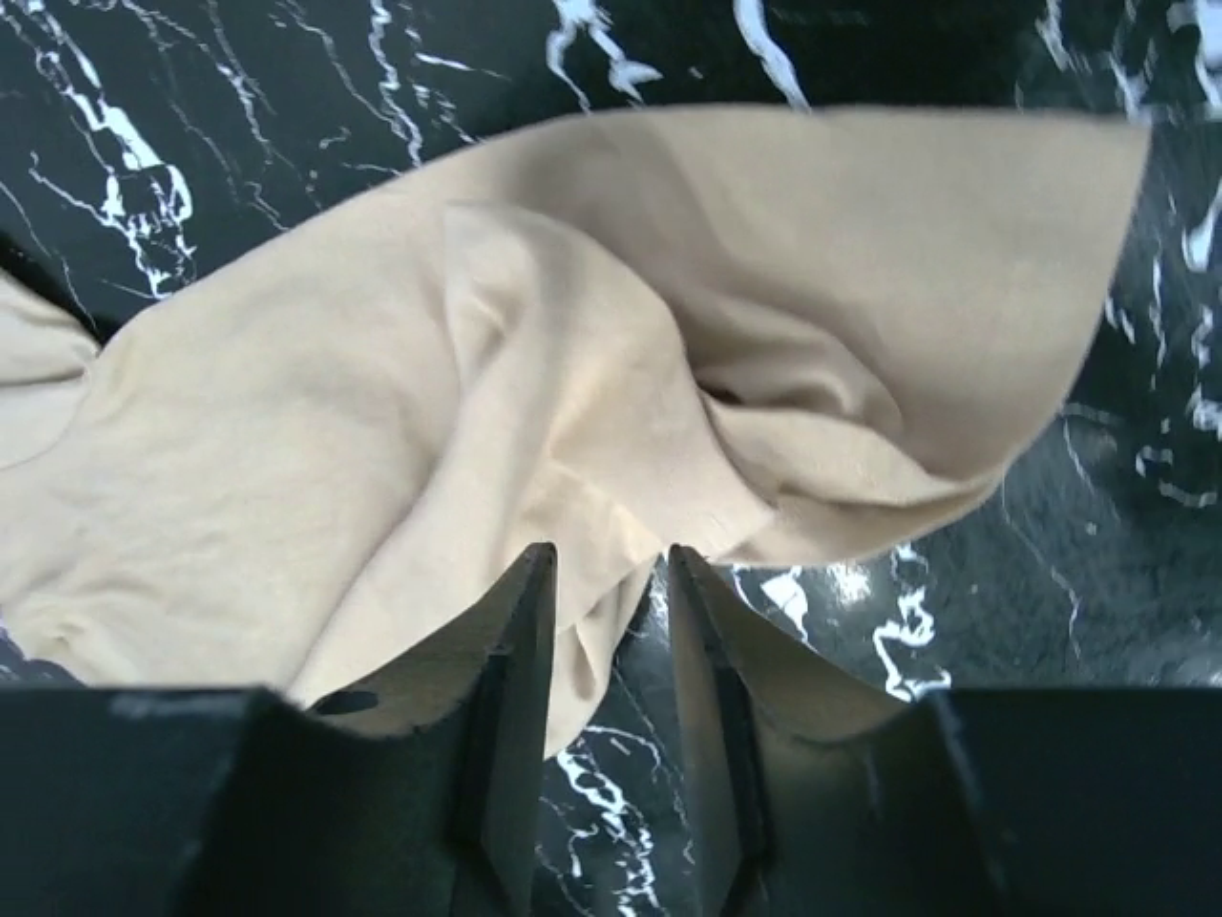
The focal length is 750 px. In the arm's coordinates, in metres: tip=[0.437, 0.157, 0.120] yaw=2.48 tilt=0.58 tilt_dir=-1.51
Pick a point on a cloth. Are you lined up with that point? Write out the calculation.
Cloth: at (753, 335)
Spot straight below the gripper: (722, 424)
Error right in the image ≈ 0.001 m
Error up in the image ≈ 0.020 m
Image right, in the arm's axes = (cos(yaw), sin(yaw)) = (cos(2.48), sin(2.48)) = (-0.789, 0.614)
Image up, in the arm's axes = (-sin(yaw), cos(yaw)) = (-0.614, -0.789)
Move = error right × image right + error up × image up = 0.001 × (-0.789, 0.614) + 0.020 × (-0.614, -0.789) = (-0.013, -0.015) m
Target = tip + move = (0.437, 0.157) + (-0.013, -0.015) = (0.424, 0.142) m
Length of the move = √((-0.013)² + (-0.015)²) = 0.01985 m
Lined up (within 0.02 m)? 0.01985 < 0.02, so yes
